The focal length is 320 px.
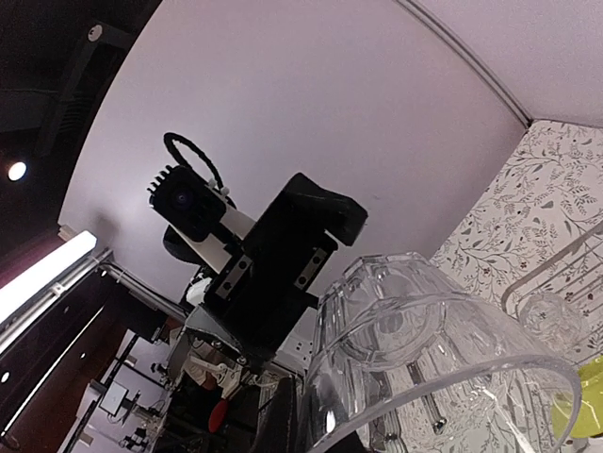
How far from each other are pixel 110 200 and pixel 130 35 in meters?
2.645

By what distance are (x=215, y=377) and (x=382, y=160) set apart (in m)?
1.318

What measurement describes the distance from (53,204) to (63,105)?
1068 millimetres

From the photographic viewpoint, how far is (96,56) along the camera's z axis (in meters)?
2.243

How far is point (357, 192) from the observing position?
776 millimetres

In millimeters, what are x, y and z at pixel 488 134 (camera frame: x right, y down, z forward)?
(487, -237, 726)

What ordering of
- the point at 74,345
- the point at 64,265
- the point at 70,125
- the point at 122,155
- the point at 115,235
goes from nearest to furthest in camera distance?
the point at 64,265
the point at 122,155
the point at 115,235
the point at 70,125
the point at 74,345

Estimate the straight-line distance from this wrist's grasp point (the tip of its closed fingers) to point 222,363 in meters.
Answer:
1.555

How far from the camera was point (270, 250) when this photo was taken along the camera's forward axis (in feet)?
0.779

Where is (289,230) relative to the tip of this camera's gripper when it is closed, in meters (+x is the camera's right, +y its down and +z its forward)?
(-0.011, -0.048, 0.151)

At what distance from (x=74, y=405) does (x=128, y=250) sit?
3.916 meters

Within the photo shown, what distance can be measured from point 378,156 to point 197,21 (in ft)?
1.804

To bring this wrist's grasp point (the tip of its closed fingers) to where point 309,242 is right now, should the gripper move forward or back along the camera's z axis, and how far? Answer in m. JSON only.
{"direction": "forward", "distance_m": 0.157}

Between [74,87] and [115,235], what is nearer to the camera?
[115,235]

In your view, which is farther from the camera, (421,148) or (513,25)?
(421,148)

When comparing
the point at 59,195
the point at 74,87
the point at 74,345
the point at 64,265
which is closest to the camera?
the point at 64,265

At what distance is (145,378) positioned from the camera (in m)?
3.363

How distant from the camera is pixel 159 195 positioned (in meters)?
0.202

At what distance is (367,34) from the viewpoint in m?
0.654

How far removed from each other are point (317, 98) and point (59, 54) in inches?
101.11

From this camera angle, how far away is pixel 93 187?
0.758 m

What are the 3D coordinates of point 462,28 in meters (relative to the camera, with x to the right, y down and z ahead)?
(0.365, -0.449, 0.581)

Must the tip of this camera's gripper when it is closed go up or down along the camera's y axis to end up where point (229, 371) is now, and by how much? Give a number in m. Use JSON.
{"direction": "down", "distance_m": 0.660}

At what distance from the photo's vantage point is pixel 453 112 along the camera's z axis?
71.1 cm

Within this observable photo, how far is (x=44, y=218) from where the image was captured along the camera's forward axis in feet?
8.320

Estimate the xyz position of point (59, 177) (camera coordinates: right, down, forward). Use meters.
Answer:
(-2.445, -0.470, 2.573)

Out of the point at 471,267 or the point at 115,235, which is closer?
the point at 471,267
